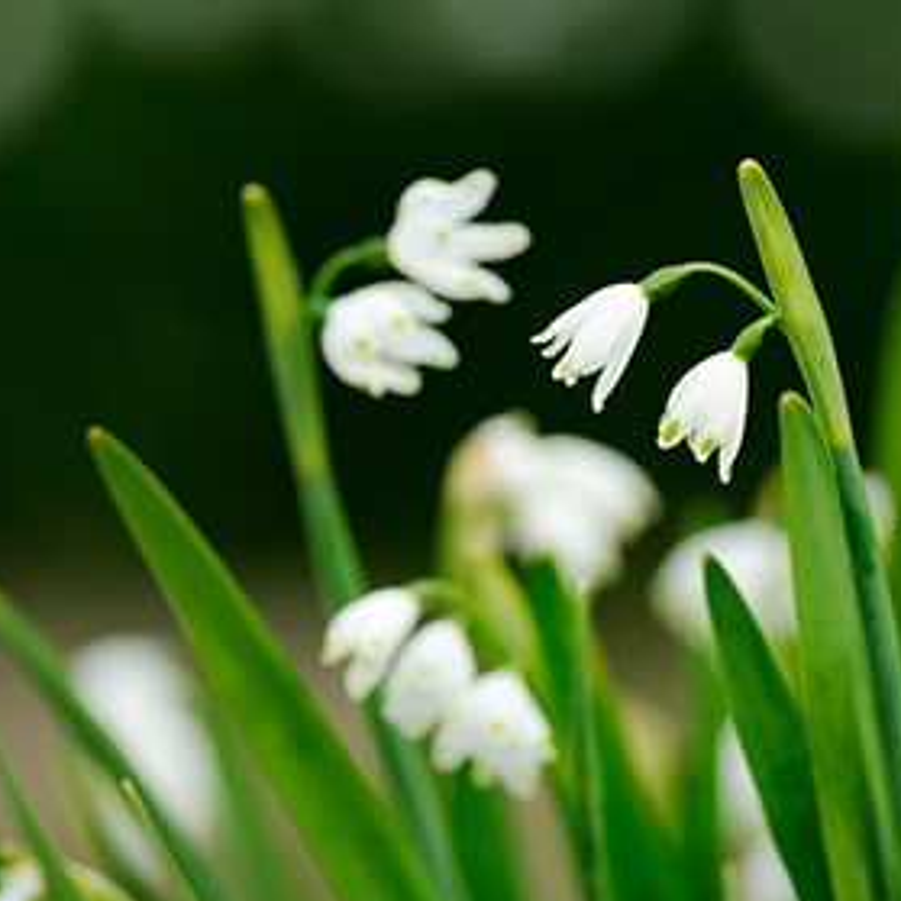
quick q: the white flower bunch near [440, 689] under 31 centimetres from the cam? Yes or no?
No
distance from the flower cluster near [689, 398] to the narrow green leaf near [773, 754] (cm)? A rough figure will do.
7 centimetres or so.
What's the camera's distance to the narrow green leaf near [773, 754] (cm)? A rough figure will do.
It's roughly 64 centimetres from the lens.
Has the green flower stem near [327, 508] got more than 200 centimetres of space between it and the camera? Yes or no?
No
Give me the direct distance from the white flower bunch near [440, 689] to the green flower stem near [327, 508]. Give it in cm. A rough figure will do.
About 6 centimetres apart.
